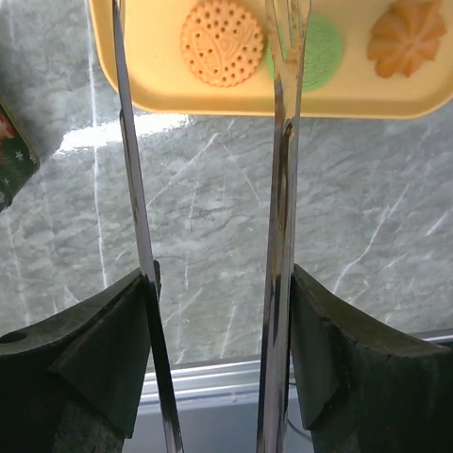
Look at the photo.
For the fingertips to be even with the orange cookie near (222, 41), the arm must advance 13.3 centimetres.
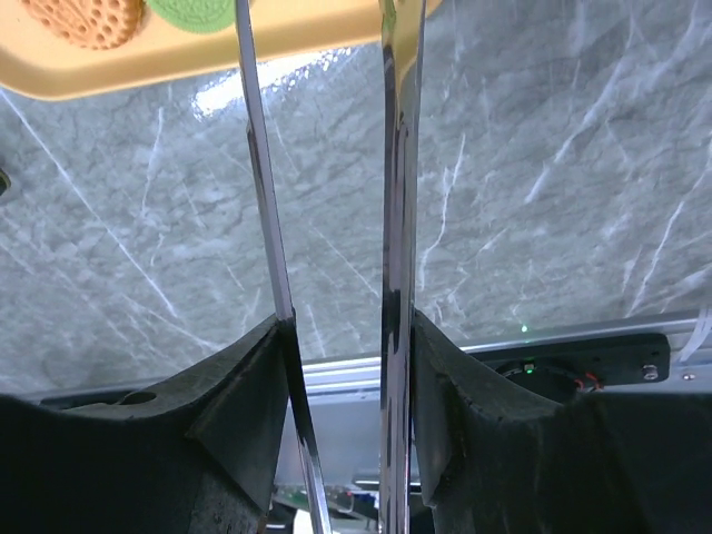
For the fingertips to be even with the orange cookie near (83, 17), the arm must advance 10.3 centimetres.
